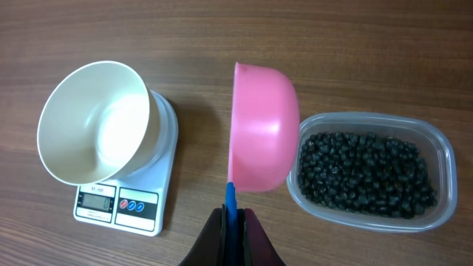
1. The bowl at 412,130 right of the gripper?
yes
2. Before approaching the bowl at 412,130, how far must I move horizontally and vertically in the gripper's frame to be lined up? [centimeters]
The in-plane displacement from the gripper axis to the bowl at 412,130 amounts to 19.2 centimeters to the right and 3.3 centimeters down.
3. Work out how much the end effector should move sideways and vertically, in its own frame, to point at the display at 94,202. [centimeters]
Aligning the claw with the display at 94,202 in gripper coordinates takes 21.8 centimeters to the left and 18.0 centimeters down.
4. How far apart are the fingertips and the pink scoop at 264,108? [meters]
Measured at the fingertips, my distance to the pink scoop at 264,108 is 0.049 meters.
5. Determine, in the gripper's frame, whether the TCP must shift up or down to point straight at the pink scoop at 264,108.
For pointing at the pink scoop at 264,108, the required vertical shift in the end effector's frame is up.
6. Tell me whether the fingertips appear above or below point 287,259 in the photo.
The fingertips appear above point 287,259 in the photo.
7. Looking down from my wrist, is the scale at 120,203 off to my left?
yes
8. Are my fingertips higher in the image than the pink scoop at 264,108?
No.
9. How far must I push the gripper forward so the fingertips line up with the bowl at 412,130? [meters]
Along where the gripper points, the separation between its tips and the bowl at 412,130 is 0.164 meters.
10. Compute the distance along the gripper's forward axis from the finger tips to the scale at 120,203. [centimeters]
To be level with the scale at 120,203, the gripper must still advance 20.8 centimeters.
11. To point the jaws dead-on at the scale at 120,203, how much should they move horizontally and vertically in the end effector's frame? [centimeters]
To center the scale at 120,203 on the tool axis, the gripper moves 17.1 centimeters to the left and 17.5 centimeters down.
